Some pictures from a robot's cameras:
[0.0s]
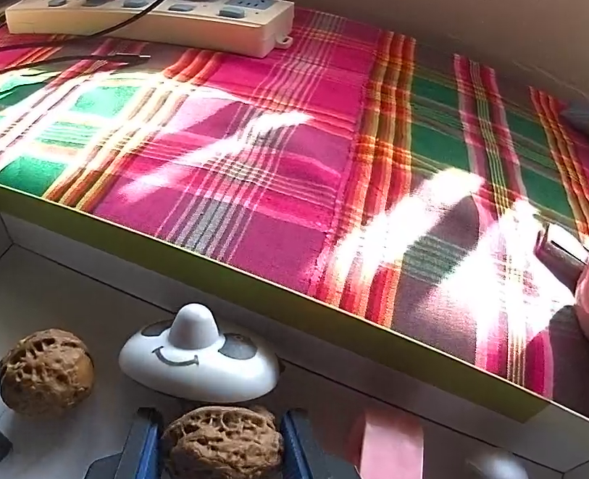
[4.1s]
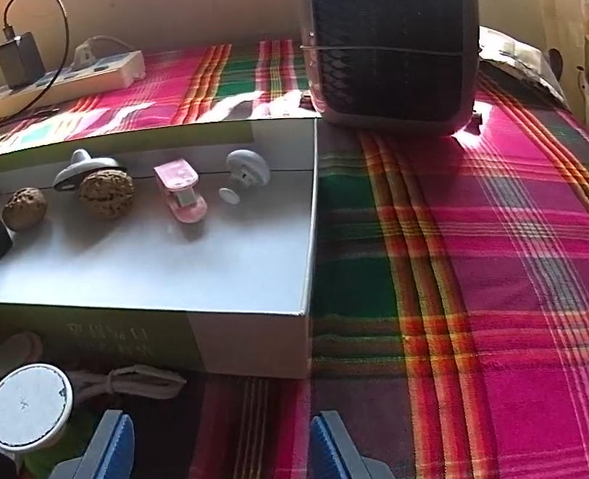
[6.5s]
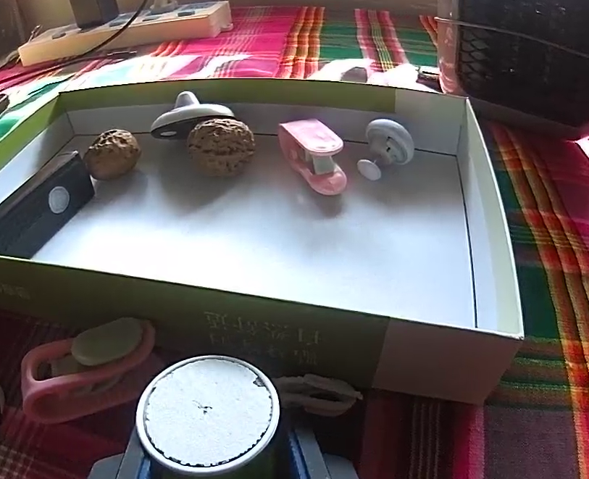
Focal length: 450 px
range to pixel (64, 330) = 150 mm
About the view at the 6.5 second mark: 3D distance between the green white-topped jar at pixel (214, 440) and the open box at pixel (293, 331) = 39 mm
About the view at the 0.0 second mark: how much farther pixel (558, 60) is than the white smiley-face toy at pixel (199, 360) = 258 mm
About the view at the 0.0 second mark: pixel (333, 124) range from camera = 248 mm
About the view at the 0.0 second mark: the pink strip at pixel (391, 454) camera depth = 104 mm
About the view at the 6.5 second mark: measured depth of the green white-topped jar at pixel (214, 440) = 89 mm
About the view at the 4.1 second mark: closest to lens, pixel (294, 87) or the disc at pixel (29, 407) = The disc at pixel (29, 407)
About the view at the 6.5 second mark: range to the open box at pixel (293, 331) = 119 mm
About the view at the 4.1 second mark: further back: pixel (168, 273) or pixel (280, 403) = Pixel (168, 273)
